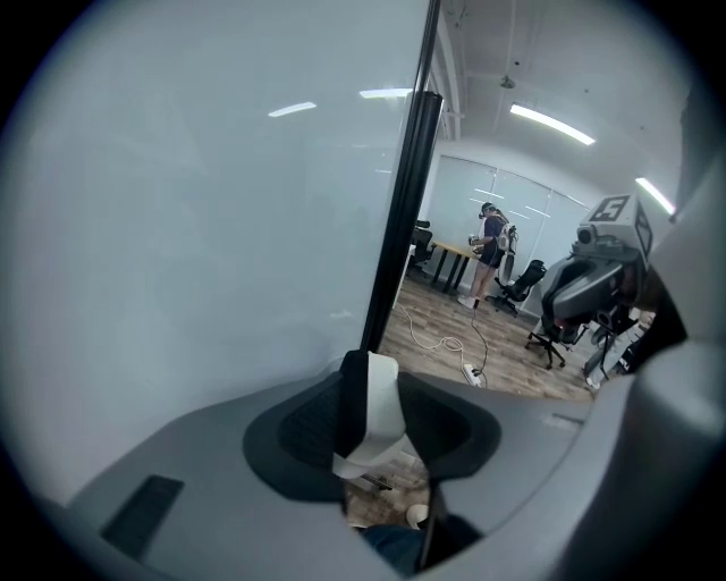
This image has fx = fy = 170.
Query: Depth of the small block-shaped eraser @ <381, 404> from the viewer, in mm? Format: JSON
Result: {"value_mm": 90}
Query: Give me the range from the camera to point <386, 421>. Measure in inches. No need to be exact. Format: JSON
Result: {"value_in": 3}
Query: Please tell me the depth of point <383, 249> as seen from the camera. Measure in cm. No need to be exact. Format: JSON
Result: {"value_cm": 14}
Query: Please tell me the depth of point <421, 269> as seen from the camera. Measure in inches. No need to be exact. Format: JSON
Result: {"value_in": 135}
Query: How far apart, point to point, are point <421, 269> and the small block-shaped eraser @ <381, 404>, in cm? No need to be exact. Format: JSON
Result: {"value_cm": 357}
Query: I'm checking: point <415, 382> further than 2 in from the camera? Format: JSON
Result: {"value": true}
